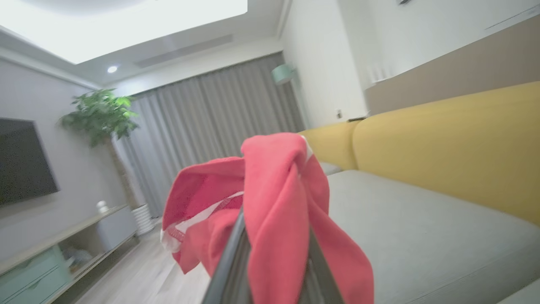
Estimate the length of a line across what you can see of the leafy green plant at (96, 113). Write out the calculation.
True size ≈ 61.0 cm
Opposite edges: (90, 92), (105, 140)
Apparent size = sqrt((105 - 90)^2 + (140 - 92)^2) = 50 px
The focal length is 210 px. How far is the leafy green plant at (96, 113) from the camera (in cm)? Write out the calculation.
Distance from the camera = focal length * true size / apparent size = 210 * 61.0 / 50 = 256.2 cm
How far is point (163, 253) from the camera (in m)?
1.919
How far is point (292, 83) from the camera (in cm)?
354.7
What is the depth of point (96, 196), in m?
2.414
